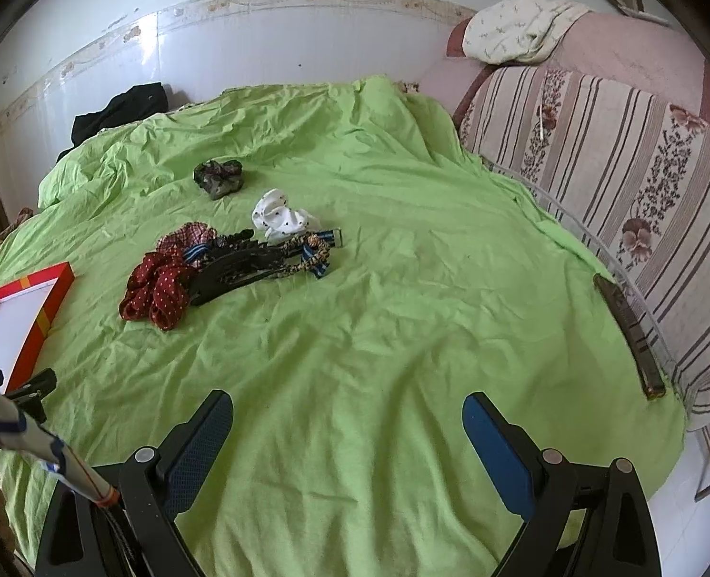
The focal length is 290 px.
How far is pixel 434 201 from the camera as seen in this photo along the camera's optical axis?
436 mm

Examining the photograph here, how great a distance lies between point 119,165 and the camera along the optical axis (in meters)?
0.472

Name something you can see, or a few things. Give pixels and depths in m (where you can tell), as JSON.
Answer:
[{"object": "big black hair clip", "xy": [234, 275], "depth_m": 0.283}, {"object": "dark scrunchie", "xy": [220, 177], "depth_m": 0.455}, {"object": "dark flat comb", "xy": [632, 334]}, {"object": "striped sofa", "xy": [615, 172]}, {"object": "green sheet", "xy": [401, 315], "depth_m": 0.260}, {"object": "white dotted scrunchie", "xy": [279, 217], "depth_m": 0.329}]

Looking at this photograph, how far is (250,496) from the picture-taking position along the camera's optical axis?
0.436ft

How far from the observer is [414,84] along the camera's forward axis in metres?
0.768

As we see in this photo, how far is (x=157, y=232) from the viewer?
373 mm

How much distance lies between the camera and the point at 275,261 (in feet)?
0.967

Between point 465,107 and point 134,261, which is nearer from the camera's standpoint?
point 134,261

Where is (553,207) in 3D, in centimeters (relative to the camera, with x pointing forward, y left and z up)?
(39.9, -33.3, 14.2)

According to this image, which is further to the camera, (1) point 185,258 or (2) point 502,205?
(2) point 502,205

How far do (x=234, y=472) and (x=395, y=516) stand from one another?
10.1 cm

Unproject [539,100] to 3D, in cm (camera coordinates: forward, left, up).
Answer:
(37.6, -33.8, 35.4)

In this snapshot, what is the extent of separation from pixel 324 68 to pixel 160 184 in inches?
23.37

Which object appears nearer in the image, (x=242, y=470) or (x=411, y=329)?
(x=242, y=470)

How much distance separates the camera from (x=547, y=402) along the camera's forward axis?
0.579 ft

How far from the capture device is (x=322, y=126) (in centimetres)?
55.9

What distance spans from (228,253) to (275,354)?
13.2 cm

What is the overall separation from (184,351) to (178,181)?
1.425 ft
